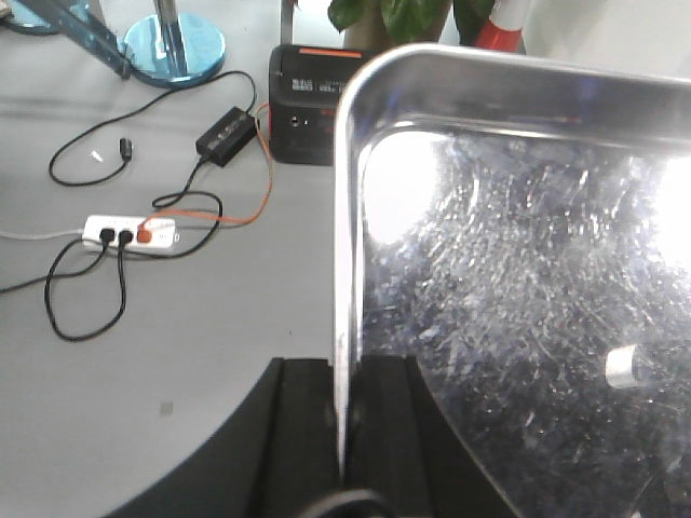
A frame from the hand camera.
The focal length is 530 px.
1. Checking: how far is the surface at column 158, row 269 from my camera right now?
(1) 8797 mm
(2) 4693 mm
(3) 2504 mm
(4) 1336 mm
(4) 1336 mm
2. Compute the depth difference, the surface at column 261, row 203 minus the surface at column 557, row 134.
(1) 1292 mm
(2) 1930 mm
(1) 1292 mm
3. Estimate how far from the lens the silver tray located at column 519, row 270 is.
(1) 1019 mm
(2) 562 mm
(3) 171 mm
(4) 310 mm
(3) 171 mm
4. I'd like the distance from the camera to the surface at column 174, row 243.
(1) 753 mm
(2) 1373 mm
(2) 1373 mm
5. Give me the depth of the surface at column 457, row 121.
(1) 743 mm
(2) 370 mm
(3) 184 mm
(3) 184 mm
